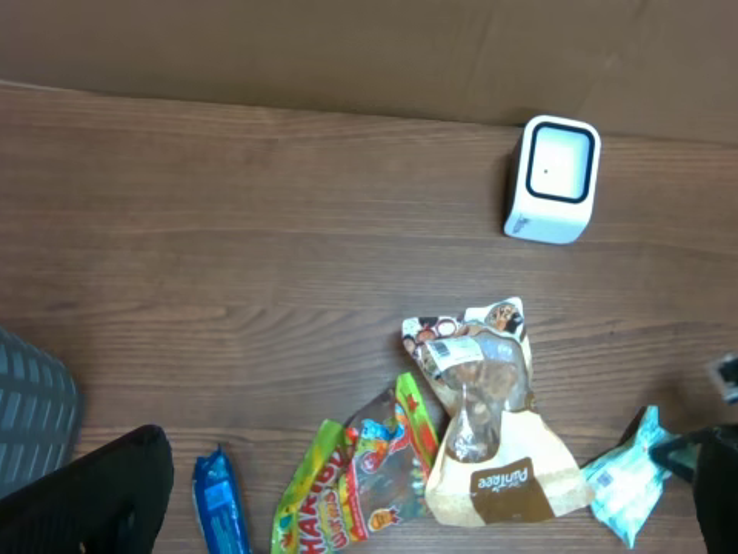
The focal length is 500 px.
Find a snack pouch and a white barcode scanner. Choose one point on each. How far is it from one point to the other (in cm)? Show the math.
Snack pouch: at (506, 477), depth ≈ 47.5 cm
White barcode scanner: at (557, 151), depth ≈ 55.1 cm
Offset across the image ≈ 33.7 cm
Depth offset = 55.1 - 47.5 = 7.6 cm
Straight-line distance = √(offset across the image² + depth offset²) = √(33.7² + 7.6²) = 34.5 cm
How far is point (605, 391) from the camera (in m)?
0.554
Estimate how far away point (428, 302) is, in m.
0.558
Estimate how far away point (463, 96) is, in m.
0.607
